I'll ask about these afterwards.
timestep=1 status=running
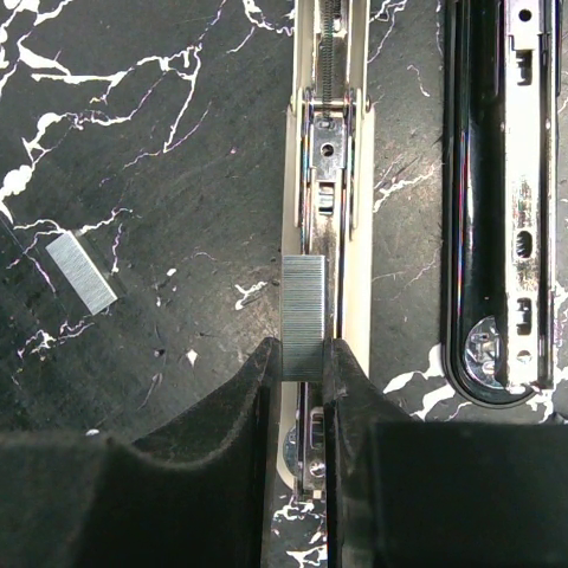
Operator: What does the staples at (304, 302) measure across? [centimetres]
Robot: 1.3 centimeters
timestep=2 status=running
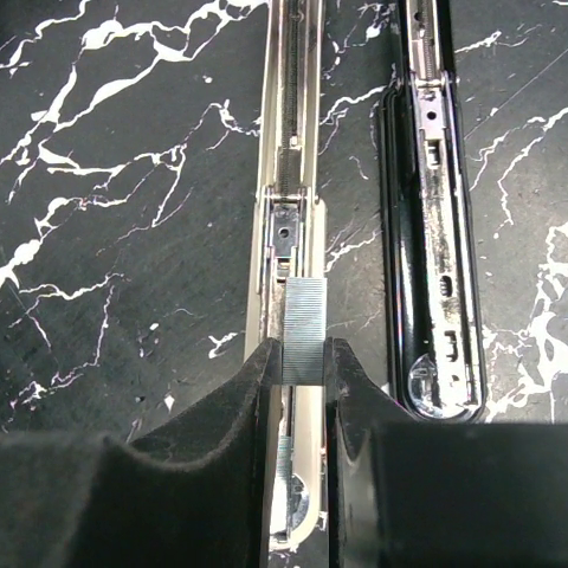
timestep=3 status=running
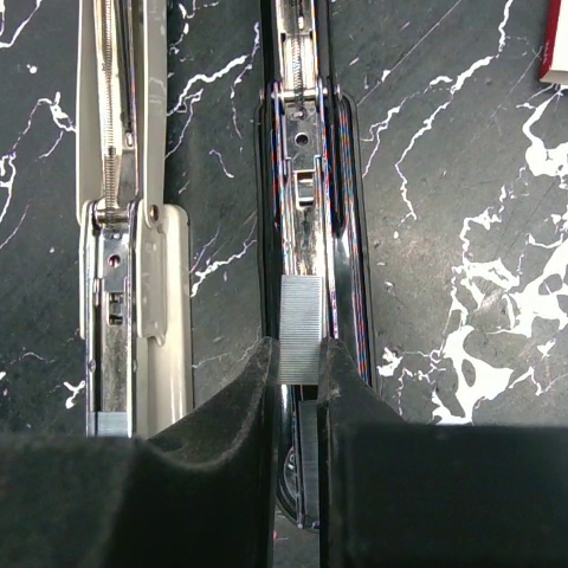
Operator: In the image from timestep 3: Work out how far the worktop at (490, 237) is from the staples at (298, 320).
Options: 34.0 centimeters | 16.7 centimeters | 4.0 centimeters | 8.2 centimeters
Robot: 8.2 centimeters
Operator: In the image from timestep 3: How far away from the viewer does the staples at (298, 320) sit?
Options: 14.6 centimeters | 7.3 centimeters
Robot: 14.6 centimeters
